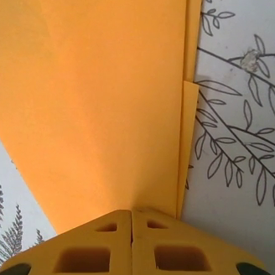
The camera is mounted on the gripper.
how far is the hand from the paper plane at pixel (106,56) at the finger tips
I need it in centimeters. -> The straight-line distance between the gripper tips and the paper plane at pixel (106,56) is 4.8 centimeters.
